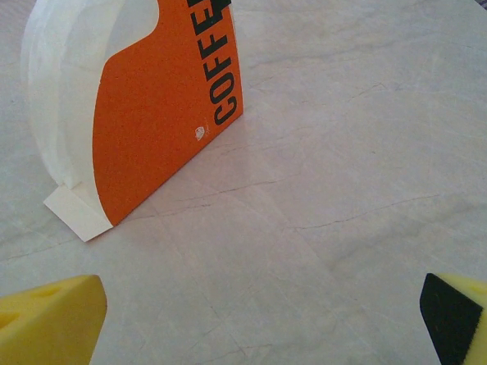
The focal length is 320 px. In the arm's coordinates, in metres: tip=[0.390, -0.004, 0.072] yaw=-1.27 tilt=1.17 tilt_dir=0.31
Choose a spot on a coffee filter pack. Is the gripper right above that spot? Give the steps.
Coffee filter pack: pixel (139, 103)
Spot straight below the gripper: (267, 342)
Error right in the image: about -0.057 m
Error up in the image: about 0.089 m
Image right, in the arm's axes = (cos(yaw), sin(yaw)) = (cos(-1.27), sin(-1.27)) = (0.296, -0.955)
Image up, in the arm's axes = (-sin(yaw), cos(yaw)) = (0.955, 0.296)
Move = error right * image right + error up * image up = -0.057 * (0.296, -0.955) + 0.089 * (0.955, 0.296) = (0.068, 0.081) m
Goal = tip + move = (0.390, -0.004) + (0.068, 0.081) = (0.458, 0.077) m
Distance to move = sqrt(0.068^2 + 0.081^2) = 0.106 m
Lined up (within 0.02 m)? 0.106 >= 0.02, so no
